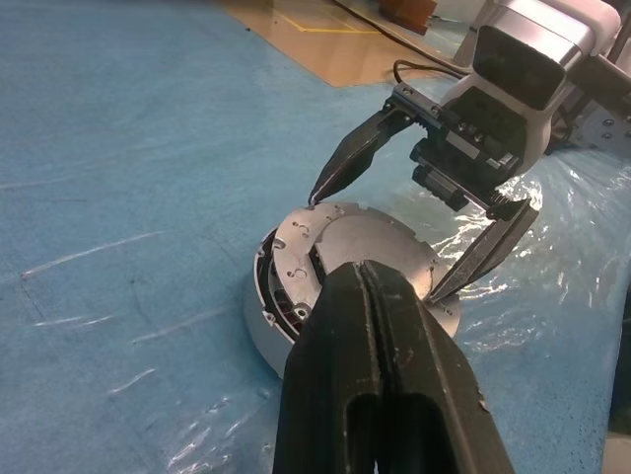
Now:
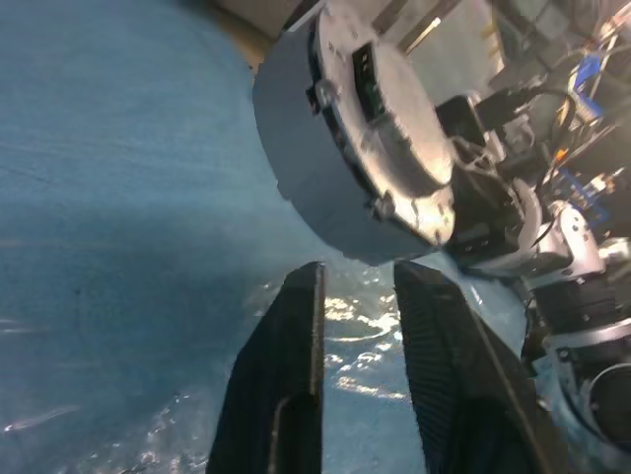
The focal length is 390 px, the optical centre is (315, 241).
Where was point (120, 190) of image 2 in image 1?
[148, 186]
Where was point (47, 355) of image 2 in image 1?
[120, 336]
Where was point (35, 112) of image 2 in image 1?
[59, 147]
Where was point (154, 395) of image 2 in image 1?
[220, 347]
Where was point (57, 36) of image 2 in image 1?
[62, 76]
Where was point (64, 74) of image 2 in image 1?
[76, 106]
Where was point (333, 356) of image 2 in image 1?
hidden
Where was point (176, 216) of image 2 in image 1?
[205, 192]
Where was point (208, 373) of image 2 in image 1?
hidden
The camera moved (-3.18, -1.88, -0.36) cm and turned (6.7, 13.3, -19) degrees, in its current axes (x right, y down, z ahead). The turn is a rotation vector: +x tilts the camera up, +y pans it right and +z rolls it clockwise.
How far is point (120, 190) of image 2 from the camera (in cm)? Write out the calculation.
Same point in image 1: (148, 186)
Lens distortion: small
Without the rotation = (148, 186) rotated by (-6.7, -13.3, 19) degrees = (57, 154)
Disparity in x = 57 - 120 = -63 px
Pixels from centre = 57 - 315 = -258 px
Depth = (focal length × move right - pixels from centre × move ahead) / disparity = (390 × (-3.18) - (-258) × (-0.36)) / (-63) = (-1240.2 - 92.88) / (-63) = -1333.08 / (-63) = 21.2 cm
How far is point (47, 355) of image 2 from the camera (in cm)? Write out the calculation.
Same point in image 1: (120, 336)
Lens distortion: small
Without the rotation = (120, 336) rotated by (-6.7, -13.3, 19) degrees = (-53, 305)
Disparity in x = -53 - 47 = -100 px
Pixels from centre = -53 - 315 = -368 px
Depth = (focal length × move right - pixels from centre × move ahead) / disparity = (390 × (-3.18) - (-368) × (-0.36)) / (-100) = (-1240.2 - 132.48) / (-100) = -1372.68 / (-100) = 13.7 cm
